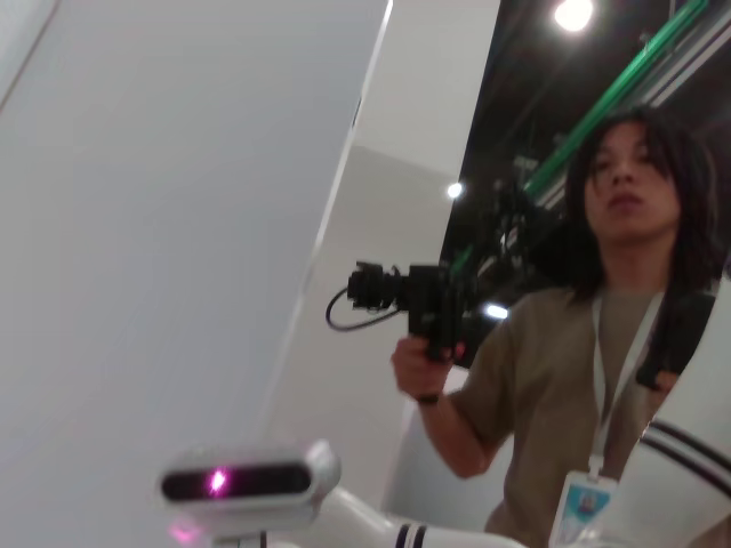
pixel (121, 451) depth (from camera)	0.72 m
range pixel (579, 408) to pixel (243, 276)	0.51 m
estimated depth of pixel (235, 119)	0.86 m
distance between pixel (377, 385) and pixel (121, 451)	1.19 m
